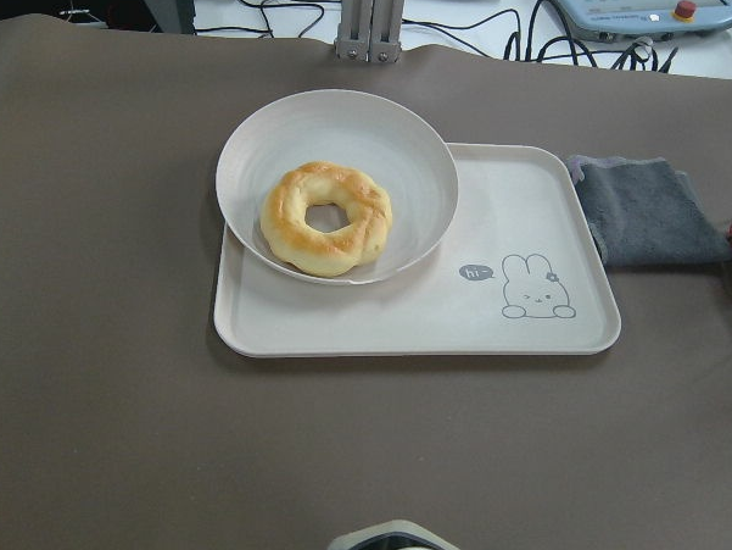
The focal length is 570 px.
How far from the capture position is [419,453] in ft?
1.215

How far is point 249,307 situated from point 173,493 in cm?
13.6

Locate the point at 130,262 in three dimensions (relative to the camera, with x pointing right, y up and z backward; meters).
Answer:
(-0.180, 0.009, -0.437)

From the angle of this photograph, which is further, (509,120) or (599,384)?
(509,120)

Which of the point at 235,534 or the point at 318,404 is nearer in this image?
the point at 235,534

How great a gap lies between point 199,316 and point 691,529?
36.0cm

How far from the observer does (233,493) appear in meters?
0.346

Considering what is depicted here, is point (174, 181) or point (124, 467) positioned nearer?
point (124, 467)

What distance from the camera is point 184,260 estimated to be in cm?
44.3

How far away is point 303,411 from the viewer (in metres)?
0.380

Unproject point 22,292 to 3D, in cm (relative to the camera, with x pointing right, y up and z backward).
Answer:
(-25.0, -1.2, -41.4)

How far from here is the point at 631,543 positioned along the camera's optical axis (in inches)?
13.72

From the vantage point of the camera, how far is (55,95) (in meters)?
0.539

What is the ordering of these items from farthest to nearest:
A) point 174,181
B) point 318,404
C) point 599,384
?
point 174,181 → point 599,384 → point 318,404

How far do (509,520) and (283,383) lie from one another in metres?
0.171

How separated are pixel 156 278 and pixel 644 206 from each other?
424 millimetres

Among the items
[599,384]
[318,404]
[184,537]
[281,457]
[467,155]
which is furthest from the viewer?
[467,155]

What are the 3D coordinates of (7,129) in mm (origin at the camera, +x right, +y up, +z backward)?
(-318, 129, -507)

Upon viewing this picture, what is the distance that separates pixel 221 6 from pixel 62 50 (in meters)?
0.328

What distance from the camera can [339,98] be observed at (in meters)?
0.514

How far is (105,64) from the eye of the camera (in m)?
0.572

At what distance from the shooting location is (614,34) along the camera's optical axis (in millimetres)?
856

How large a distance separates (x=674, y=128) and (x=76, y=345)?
600 mm
